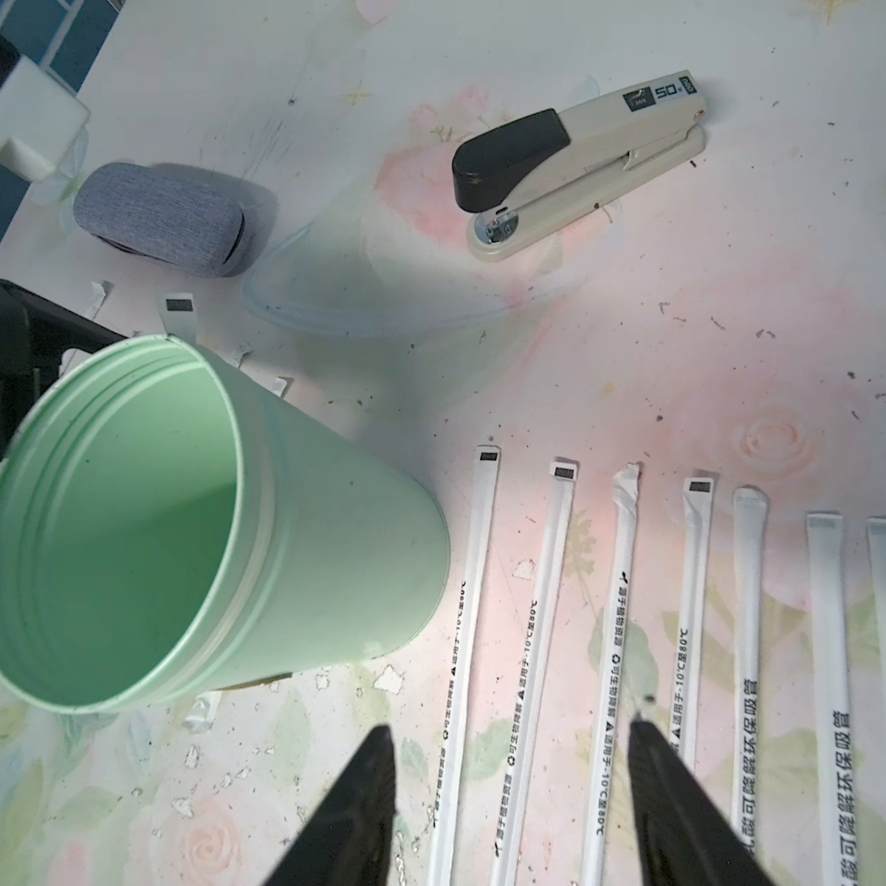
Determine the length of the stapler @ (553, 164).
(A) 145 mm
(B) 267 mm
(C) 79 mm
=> A
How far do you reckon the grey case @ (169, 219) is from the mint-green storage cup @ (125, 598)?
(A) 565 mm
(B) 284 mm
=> B
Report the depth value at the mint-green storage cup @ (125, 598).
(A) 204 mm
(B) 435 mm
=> A
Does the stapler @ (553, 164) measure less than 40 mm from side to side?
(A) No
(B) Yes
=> A
